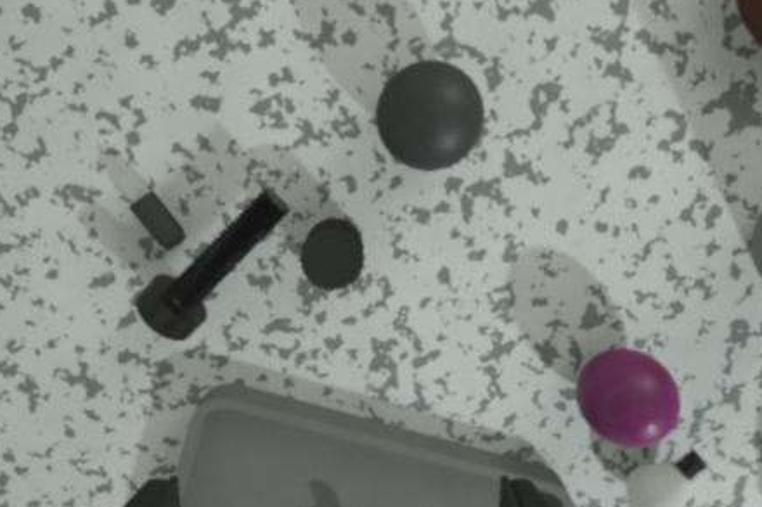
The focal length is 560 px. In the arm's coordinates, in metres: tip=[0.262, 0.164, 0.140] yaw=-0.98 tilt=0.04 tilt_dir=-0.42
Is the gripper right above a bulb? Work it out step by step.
Bulb: pixel (664, 487)
Spot straight below the gripper: (350, 276)
Gap right in the picture: about 0.194 m
Gap up in the picture: about -0.129 m
Picture right, in the arm's axes = (cos(yaw), sin(yaw)) = (cos(-0.98), sin(-0.98)) = (0.557, -0.830)
Picture up, in the arm's axes = (-sin(yaw), cos(yaw)) = (0.830, 0.557)
Move = gap right * picture right + gap up * picture up = 0.194 * (0.557, -0.830) + (-0.129) * (0.830, 0.557) = (0.001, -0.233) m
Goal = tip + move = (0.262, 0.164) + (0.001, -0.233) = (0.263, -0.069) m
Distance to move = sqrt(0.001^2 + (-0.233)^2) = 0.233 m
Lined up (within 0.02 m)? 0.233 >= 0.02, so no
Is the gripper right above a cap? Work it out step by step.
Cap: pixel (333, 255)
Spot straight below the gripper: (350, 276)
Gap right in the picture: about -0.009 m
Gap up in the picture: about 0.021 m
Picture right, in the arm's axes = (cos(yaw), sin(yaw)) = (cos(-0.98), sin(-0.98)) = (0.557, -0.830)
Picture up, in the arm's axes = (-sin(yaw), cos(yaw)) = (0.830, 0.557)
Move = gap right * picture right + gap up * picture up = -0.009 * (0.557, -0.830) + 0.021 * (0.830, 0.557) = (0.012, 0.019) m
Goal = tip + move = (0.262, 0.164) + (0.012, 0.019) = (0.274, 0.183) m
Distance to move = sqrt(0.012^2 + 0.019^2) = 0.022 m
Lined up (within 0.02 m)? 0.022 >= 0.02, so no
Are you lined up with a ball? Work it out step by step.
Ball: pixel (430, 115)
Spot straight below the gripper: (350, 276)
Gap right in the picture: about 0.040 m
Gap up in the picture: about 0.097 m
Picture right, in the arm's axes = (cos(yaw), sin(yaw)) = (cos(-0.98), sin(-0.98)) = (0.557, -0.830)
Picture up, in the arm's axes = (-sin(yaw), cos(yaw)) = (0.830, 0.557)
Move = gap right * picture right + gap up * picture up = 0.040 * (0.557, -0.830) + 0.097 * (0.830, 0.557) = (0.103, 0.021) m
Goal = tip + move = (0.262, 0.164) + (0.103, 0.021) = (0.365, 0.185) m
Distance to move = sqrt(0.103^2 + 0.021^2) = 0.105 m
Lined up (within 0.02 m)? 0.105 >= 0.02, so no
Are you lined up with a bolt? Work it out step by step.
Bolt: pixel (182, 296)
Spot straight below the gripper: (350, 276)
Gap right in the picture: about -0.092 m
Gap up in the picture: about -0.002 m
Picture right, in the arm's axes = (cos(yaw), sin(yaw)) = (cos(-0.98), sin(-0.98)) = (0.557, -0.830)
Picture up, in the arm's axes = (-sin(yaw), cos(yaw)) = (0.830, 0.557)
Move = gap right * picture right + gap up * picture up = -0.092 * (0.557, -0.830) + (-0.002) * (0.830, 0.557) = (-0.053, 0.075) m
Goal = tip + move = (0.262, 0.164) + (-0.053, 0.075) = (0.209, 0.239) m
Distance to move = sqrt((-0.053)^2 + 0.075^2) = 0.092 m
Lined up (within 0.02 m)? 0.092 >= 0.02, so no
